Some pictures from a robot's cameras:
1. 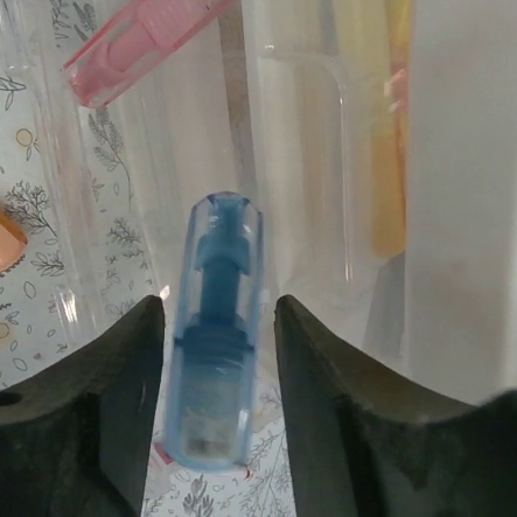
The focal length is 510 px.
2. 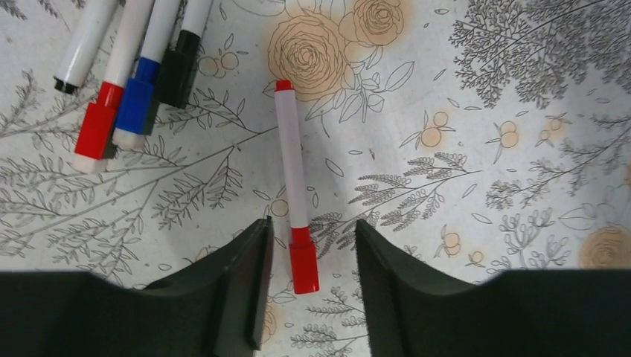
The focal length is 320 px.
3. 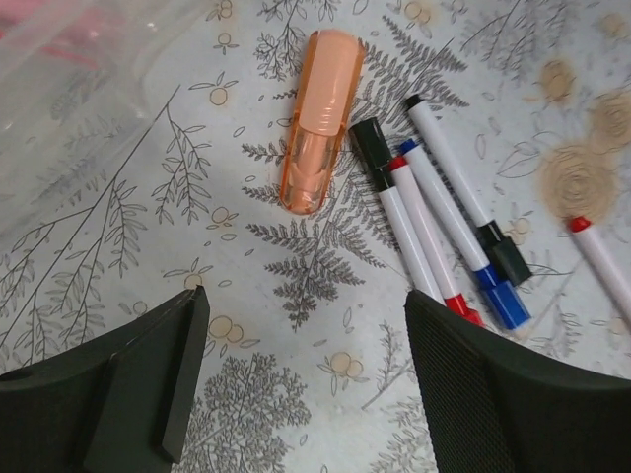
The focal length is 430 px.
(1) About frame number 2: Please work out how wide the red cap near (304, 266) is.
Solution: 1.3 cm
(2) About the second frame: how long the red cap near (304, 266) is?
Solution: 3.3 cm
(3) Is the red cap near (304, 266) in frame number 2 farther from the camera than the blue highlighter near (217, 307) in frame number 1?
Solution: yes
